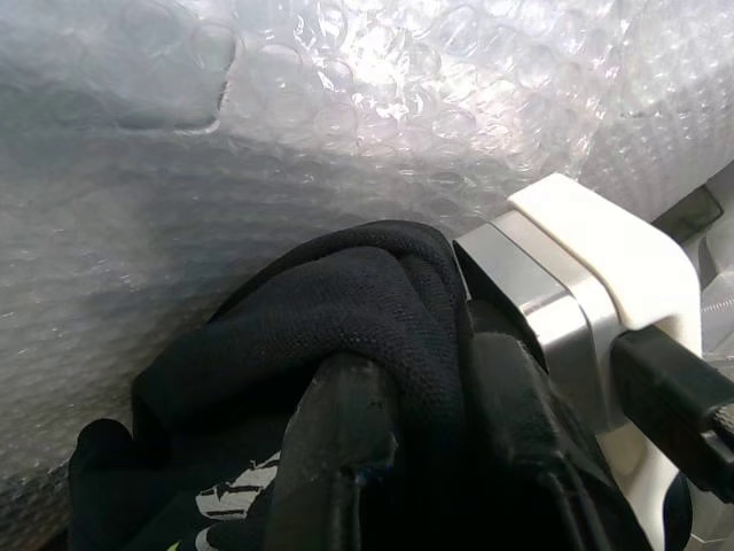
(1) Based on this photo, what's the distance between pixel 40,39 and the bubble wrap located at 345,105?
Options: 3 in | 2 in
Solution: 2 in
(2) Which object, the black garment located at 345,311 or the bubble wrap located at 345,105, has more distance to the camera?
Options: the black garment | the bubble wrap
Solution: the bubble wrap
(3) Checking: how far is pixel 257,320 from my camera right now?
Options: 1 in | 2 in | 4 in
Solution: 4 in
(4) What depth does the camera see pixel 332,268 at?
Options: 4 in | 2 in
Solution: 4 in
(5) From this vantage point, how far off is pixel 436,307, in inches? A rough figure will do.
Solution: 4 in
